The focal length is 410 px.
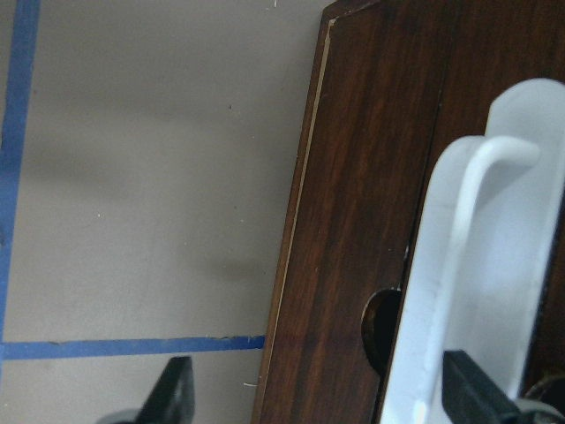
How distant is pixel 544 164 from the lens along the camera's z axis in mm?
124

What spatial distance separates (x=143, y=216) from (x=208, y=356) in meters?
0.104

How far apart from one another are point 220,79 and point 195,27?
1.21 inches

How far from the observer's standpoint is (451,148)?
123 millimetres

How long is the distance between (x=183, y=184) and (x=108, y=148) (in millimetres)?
45

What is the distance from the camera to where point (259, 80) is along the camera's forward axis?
0.256m

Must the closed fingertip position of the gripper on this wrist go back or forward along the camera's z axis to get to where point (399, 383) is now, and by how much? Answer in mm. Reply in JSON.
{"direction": "back", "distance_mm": 36}

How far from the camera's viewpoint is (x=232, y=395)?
284mm

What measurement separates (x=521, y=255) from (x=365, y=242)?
0.282 ft

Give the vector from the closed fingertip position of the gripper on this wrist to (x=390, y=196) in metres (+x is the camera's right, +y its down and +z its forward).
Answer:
(0.038, -0.066, 0.033)

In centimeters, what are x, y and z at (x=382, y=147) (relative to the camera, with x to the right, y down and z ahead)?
(4.7, -3.0, 20.2)

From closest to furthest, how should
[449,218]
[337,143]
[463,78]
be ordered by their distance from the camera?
[449,218], [463,78], [337,143]

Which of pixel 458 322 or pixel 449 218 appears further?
pixel 458 322

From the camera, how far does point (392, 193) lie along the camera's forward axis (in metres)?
0.192

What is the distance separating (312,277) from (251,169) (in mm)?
79

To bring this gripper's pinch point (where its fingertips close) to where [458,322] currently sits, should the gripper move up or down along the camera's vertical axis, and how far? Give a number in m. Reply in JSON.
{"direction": "up", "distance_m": 0.022}

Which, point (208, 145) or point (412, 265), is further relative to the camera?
point (208, 145)

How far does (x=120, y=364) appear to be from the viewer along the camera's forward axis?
0.245 m

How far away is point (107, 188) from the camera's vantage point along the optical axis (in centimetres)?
22.6

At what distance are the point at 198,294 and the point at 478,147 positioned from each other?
0.195 meters

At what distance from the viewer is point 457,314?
0.138 metres

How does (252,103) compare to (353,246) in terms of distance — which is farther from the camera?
(252,103)

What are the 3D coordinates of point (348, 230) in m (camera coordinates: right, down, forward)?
(0.032, 0.011, 0.218)

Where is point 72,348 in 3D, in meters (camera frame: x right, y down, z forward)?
(-0.122, 0.079, 0.231)

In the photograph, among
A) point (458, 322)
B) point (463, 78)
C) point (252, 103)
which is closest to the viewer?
point (458, 322)

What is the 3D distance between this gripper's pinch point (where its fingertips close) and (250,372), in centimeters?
14.4

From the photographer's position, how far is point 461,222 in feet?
0.373
